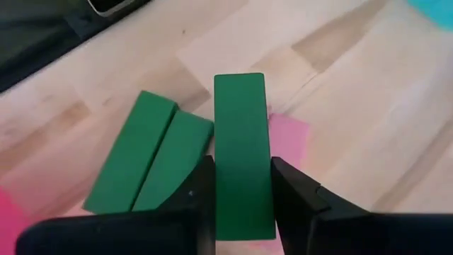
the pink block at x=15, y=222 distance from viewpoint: 13 centimeters.
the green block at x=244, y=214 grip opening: 2 centimeters.
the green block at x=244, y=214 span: 7 centimeters.
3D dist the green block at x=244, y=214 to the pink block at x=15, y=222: 14 centimeters.
